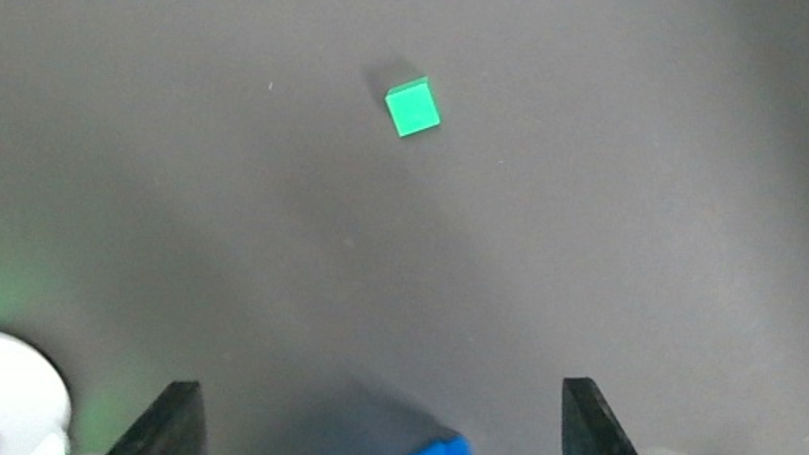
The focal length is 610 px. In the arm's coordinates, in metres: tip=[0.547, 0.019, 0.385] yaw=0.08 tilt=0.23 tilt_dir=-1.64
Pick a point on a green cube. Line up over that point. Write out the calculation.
Green cube: pixel (410, 101)
Spot straight below the gripper: (426, 121)
Offset right in the picture ≈ -0.014 m
Offset up in the picture ≈ 0.018 m
Picture right, in the arm's axes = (cos(yaw), sin(yaw)) = (cos(0.08), sin(0.08)) = (0.997, 0.080)
Picture up, in the arm's axes = (-sin(yaw), cos(yaw)) = (-0.080, 0.997)
Move = offset right × picture right + offset up × picture up = -0.014 × (0.997, 0.080) + 0.018 × (-0.080, 0.997) = (-0.015, 0.017) m
New position = tip + move = (0.547, 0.019) + (-0.015, 0.017) = (0.532, 0.036) m
Length of the move = √((-0.015)² + 0.017²) = 0.023 m
Lined up to begin with (within 0.02 m)? 0.023 ≥ 0.02, so no
